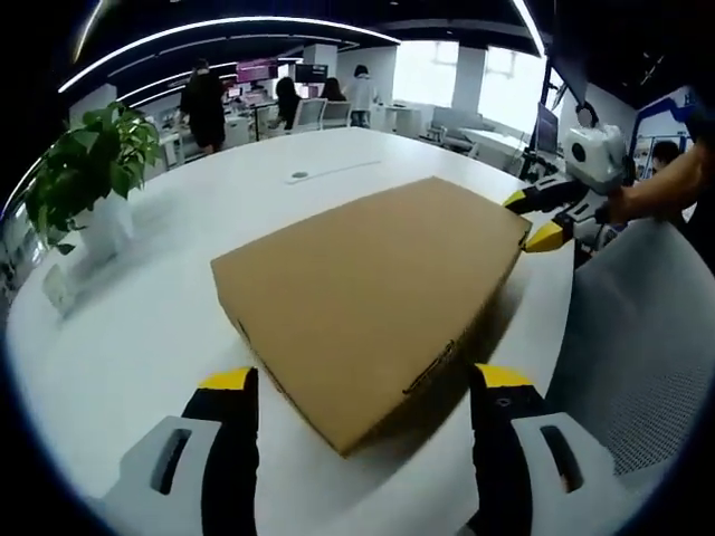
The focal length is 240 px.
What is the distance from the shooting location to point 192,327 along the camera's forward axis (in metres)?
0.20

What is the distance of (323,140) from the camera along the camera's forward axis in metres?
0.85

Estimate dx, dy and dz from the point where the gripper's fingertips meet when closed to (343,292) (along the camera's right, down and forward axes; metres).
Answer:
(-0.010, -0.036, 0.007)

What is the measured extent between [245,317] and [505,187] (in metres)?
0.76

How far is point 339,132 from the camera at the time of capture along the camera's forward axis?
3.309ft

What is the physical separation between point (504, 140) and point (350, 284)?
2763 millimetres

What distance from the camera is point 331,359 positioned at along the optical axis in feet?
0.33

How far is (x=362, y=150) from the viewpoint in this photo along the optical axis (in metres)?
0.74

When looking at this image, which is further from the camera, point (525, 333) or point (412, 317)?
point (525, 333)

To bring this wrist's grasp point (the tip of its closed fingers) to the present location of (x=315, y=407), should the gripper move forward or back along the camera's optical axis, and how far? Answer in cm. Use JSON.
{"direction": "back", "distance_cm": 4.0}

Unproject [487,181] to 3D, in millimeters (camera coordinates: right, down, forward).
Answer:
(369, -258, 619)

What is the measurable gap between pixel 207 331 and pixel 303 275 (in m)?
0.16

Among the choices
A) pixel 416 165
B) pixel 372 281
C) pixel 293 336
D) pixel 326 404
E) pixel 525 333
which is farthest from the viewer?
pixel 416 165

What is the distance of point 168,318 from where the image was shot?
20.4 cm

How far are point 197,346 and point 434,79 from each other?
235.18 inches

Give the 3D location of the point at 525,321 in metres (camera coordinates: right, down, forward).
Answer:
(0.198, 0.068, 0.240)

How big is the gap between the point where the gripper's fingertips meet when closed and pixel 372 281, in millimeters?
44

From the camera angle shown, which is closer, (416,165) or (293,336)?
(293,336)

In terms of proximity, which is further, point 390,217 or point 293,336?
point 390,217

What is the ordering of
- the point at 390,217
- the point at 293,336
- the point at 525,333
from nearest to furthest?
the point at 293,336
the point at 390,217
the point at 525,333

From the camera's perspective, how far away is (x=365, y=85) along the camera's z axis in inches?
112.74

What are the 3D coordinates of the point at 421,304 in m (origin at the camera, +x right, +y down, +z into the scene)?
(0.031, 0.021, 0.129)

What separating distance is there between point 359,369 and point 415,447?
0.374 ft

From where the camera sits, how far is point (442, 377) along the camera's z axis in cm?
19.1

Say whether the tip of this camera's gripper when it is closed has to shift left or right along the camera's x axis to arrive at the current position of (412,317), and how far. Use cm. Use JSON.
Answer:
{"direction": "right", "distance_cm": 2.7}

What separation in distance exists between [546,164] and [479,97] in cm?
455.1

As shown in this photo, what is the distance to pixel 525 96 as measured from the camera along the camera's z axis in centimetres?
291.3
